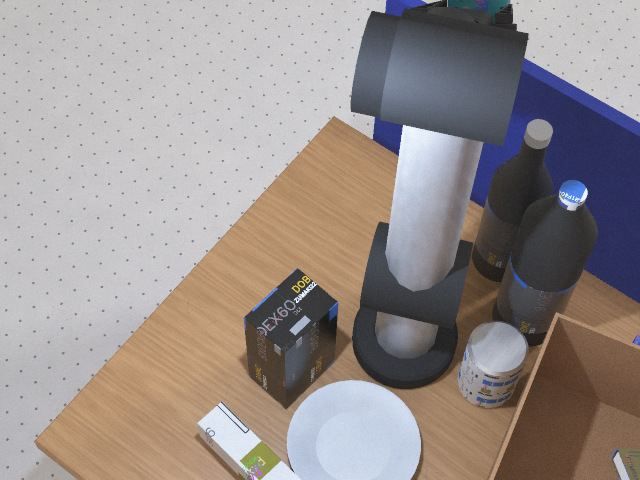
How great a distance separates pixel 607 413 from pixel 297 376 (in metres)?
0.40

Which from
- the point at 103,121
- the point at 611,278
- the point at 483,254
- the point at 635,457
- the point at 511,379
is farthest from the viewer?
the point at 103,121

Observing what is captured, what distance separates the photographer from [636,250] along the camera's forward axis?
169.3 cm

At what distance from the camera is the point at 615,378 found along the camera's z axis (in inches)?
54.89

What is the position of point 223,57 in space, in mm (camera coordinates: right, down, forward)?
(-223, -422, 2640)

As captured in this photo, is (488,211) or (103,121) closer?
(488,211)

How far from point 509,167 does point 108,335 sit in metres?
1.15

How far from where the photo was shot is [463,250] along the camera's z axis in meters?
1.30

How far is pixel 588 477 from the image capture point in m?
1.41

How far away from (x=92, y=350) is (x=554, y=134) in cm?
108.1

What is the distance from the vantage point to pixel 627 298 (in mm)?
1539

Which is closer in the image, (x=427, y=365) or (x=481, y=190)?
(x=427, y=365)

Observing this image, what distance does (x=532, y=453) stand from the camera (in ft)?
4.67

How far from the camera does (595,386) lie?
1.43 metres

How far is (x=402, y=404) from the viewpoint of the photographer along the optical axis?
143.6 cm

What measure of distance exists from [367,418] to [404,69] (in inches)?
23.32

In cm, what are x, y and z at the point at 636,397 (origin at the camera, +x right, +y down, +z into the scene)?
(39.1, 19.5, 141.0)

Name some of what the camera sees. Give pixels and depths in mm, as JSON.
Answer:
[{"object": "can", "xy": [492, 364], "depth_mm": 1367}]
